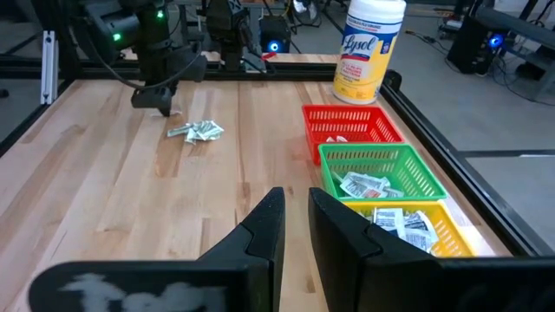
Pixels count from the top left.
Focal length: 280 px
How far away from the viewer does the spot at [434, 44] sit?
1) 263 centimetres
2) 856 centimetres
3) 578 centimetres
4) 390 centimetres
4) 390 centimetres
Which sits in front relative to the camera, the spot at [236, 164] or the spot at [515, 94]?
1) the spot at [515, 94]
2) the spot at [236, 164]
2) the spot at [236, 164]
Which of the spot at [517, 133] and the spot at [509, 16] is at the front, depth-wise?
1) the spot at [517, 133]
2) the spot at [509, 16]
1) the spot at [517, 133]
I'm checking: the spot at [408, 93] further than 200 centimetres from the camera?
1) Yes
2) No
1) Yes
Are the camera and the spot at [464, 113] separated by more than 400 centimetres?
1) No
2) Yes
1) No
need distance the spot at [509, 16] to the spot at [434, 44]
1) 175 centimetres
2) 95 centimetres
2) 95 centimetres
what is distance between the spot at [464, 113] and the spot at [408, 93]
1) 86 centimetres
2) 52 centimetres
2) 52 centimetres
